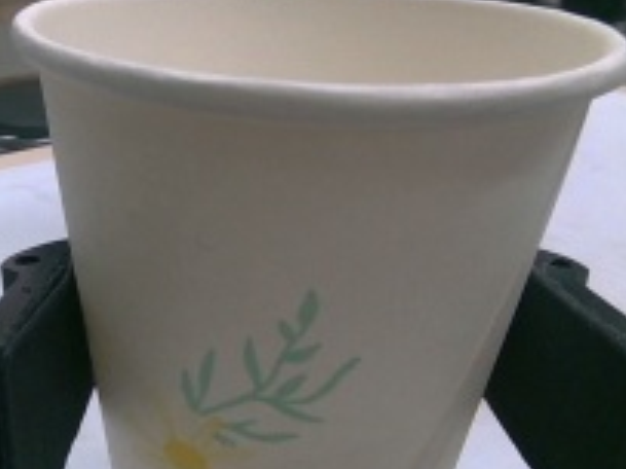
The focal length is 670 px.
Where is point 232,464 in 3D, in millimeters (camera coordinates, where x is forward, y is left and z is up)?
(77, 9, -27)

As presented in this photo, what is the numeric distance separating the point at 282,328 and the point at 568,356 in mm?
39

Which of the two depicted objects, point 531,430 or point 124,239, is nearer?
point 124,239

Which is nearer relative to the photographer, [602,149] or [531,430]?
[531,430]

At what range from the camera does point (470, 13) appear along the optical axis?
0.105 meters

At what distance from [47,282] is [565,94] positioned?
6.2 cm

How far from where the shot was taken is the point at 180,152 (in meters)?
0.060

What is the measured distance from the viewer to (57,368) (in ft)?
0.262

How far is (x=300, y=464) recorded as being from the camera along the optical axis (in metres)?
0.076

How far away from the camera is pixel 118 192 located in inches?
2.59

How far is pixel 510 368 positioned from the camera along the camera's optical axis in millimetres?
97

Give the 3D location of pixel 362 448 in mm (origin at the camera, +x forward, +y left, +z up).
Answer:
(77, -6, -25)

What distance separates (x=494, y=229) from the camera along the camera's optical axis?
2.76 inches

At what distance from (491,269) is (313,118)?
0.028 m

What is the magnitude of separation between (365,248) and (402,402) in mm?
22

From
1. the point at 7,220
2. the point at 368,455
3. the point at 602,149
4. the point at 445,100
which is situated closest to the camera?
the point at 445,100

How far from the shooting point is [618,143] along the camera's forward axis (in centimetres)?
52.9

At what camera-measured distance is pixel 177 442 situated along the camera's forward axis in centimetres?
7.8

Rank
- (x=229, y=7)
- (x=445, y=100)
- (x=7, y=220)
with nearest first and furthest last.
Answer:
1. (x=445, y=100)
2. (x=229, y=7)
3. (x=7, y=220)

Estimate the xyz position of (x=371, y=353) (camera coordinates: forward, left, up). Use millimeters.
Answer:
(71, -6, -13)

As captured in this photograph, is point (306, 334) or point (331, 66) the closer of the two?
point (306, 334)

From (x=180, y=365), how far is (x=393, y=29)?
0.068m
